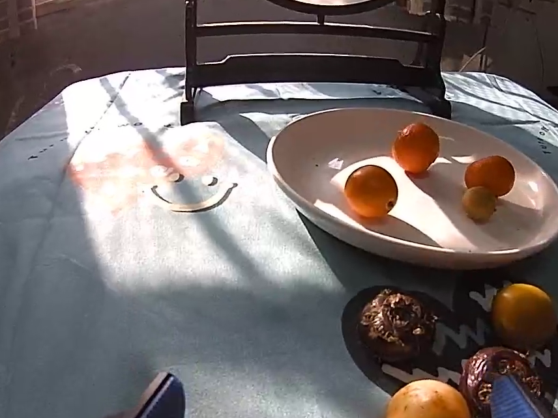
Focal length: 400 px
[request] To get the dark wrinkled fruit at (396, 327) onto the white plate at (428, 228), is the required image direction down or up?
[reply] up
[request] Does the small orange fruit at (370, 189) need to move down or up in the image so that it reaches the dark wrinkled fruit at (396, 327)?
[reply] down
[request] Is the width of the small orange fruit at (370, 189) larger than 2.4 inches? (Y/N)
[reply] N
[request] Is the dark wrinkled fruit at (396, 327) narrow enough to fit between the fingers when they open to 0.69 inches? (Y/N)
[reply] N
